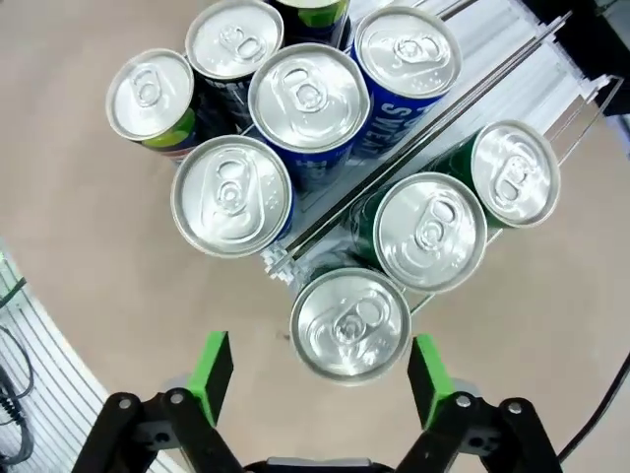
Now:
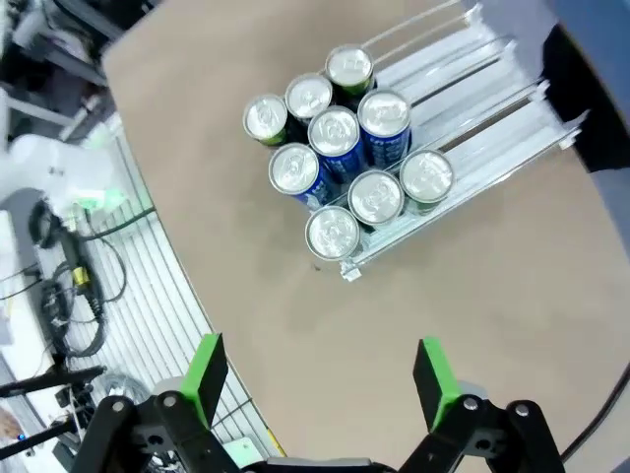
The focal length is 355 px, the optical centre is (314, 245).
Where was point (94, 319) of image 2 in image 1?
[12, 420]
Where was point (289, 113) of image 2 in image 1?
[199, 76]
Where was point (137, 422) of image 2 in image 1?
on the gripper
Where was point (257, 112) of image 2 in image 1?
[132, 87]
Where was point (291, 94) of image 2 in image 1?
[198, 39]
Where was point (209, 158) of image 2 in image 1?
[81, 188]
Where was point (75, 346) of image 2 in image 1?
[7, 451]
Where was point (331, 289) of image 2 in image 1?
hidden
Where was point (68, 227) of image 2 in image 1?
out of view
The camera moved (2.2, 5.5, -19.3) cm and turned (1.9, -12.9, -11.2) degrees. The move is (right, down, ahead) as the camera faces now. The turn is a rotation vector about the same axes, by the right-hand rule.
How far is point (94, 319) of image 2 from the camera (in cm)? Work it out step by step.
Same point in image 1: (12, 420)
Lens distortion: too large to triangulate
Depth by eye ≈ 72.9 cm
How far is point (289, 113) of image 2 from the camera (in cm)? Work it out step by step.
Same point in image 1: (199, 76)
Lens distortion: too large to triangulate
Depth by eye ≈ 36.8 cm
